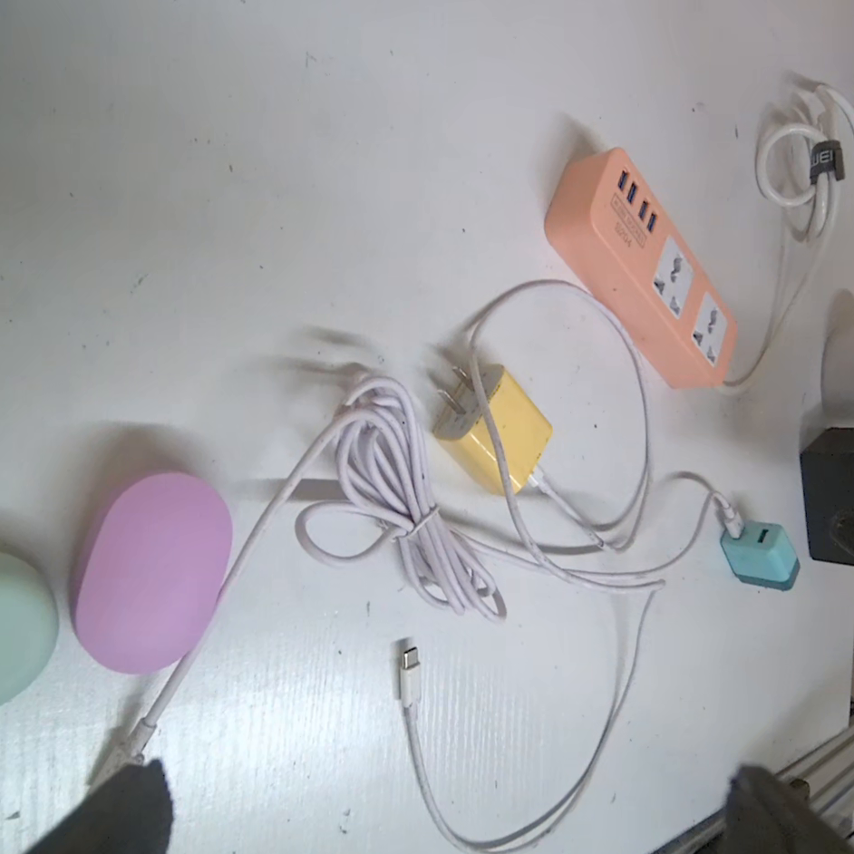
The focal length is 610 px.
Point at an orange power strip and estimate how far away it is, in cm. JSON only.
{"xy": [614, 234], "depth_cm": 31.4}
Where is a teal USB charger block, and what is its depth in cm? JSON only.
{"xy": [759, 555], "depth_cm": 44.5}
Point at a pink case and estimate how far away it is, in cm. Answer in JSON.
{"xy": [160, 548], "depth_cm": 18.8}
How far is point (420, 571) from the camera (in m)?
0.282
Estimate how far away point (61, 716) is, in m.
0.194
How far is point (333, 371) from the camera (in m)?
0.249
